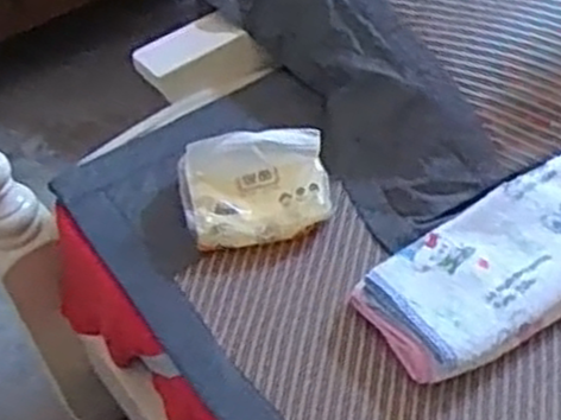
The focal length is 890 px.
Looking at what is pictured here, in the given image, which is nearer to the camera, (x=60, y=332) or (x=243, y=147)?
(x=243, y=147)

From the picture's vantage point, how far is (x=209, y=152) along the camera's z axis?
78.7 centimetres

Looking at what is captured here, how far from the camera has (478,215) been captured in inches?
29.59

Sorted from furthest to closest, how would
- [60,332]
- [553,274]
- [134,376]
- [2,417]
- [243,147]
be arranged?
[2,417]
[60,332]
[134,376]
[243,147]
[553,274]

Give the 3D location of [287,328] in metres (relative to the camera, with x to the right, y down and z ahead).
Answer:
(0.006, 0.098, 0.737)

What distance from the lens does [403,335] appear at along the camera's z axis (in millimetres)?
689

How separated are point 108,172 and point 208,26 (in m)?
0.192

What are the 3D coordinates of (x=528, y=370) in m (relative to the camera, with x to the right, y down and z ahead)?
(0.197, 0.128, 0.690)

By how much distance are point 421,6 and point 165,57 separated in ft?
0.868

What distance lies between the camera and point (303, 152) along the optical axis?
792 millimetres

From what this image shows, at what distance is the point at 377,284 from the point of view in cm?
70.8

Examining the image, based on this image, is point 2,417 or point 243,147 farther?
point 2,417

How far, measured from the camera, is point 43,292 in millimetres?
953

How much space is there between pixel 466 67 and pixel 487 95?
1.39 inches

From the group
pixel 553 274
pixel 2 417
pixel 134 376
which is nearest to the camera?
pixel 553 274

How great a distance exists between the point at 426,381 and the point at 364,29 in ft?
1.147

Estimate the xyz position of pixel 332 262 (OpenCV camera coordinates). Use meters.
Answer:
(0.046, 0.046, 0.776)

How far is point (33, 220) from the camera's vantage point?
900 millimetres

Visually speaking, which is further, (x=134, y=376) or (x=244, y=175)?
(x=134, y=376)

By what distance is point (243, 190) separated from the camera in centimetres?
79.7

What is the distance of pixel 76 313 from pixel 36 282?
7.1cm

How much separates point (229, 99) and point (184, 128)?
60 millimetres

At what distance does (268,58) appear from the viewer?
933mm
